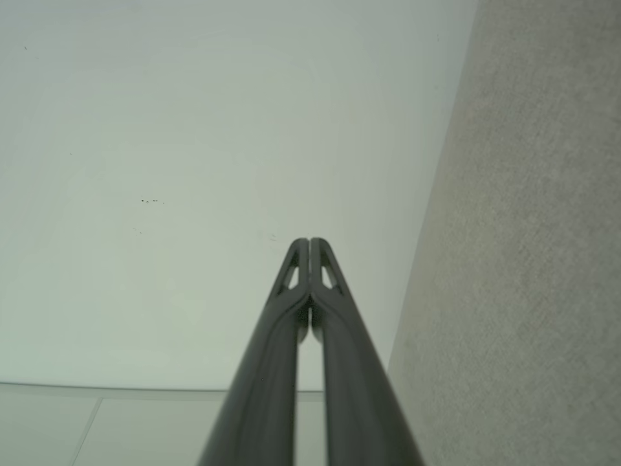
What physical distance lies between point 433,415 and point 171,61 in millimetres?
617

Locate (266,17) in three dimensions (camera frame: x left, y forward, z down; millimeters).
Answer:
(65, 464, -321)

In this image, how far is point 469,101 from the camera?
28.0 centimetres

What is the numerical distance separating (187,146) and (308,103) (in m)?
0.236

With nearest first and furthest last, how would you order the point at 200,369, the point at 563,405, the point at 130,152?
the point at 563,405
the point at 130,152
the point at 200,369

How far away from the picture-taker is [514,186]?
0.211 m

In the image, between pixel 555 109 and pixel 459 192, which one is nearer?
pixel 555 109

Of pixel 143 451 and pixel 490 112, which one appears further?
pixel 143 451

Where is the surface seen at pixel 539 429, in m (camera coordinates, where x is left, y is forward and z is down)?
(-0.138, 0.188, 0.119)

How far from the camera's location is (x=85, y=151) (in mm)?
582

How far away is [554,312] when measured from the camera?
0.177 metres

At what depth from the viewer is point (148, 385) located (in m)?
1.003

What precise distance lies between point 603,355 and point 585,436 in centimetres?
4.6

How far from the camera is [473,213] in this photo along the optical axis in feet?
0.870

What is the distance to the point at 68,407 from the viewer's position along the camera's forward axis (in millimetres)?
836

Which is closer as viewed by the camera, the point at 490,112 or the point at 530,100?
the point at 530,100

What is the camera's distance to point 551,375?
0.179 m

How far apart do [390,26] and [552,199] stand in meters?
0.408

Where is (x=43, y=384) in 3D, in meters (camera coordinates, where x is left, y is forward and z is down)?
(0.867, 0.988, 0.494)

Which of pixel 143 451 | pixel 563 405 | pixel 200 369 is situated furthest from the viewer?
pixel 200 369

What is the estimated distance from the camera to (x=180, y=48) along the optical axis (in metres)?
0.489

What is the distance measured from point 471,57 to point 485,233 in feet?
0.530

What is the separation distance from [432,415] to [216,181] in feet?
1.681
